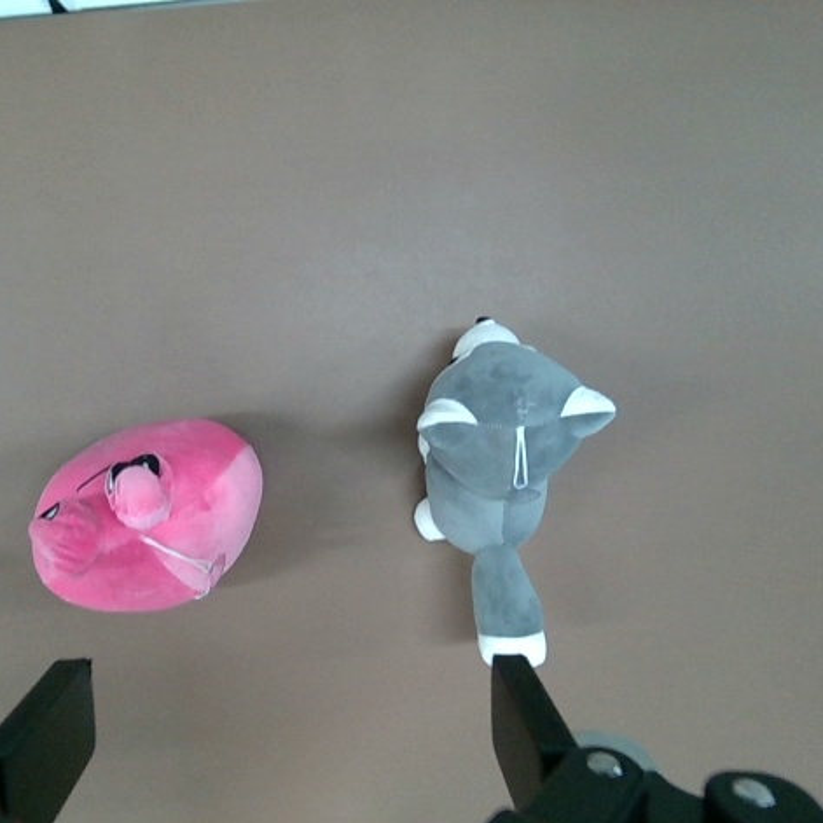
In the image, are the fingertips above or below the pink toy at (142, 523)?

In the image, the fingertips are below the pink toy at (142, 523).

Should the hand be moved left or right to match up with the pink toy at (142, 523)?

Left!

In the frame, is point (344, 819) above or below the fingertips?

Point (344, 819) appears below the fingertips in the frame.

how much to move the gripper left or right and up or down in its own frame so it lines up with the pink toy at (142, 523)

Move the gripper 0.112 metres to the left and 0.036 metres down.

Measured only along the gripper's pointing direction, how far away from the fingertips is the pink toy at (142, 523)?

0.266 metres ahead.

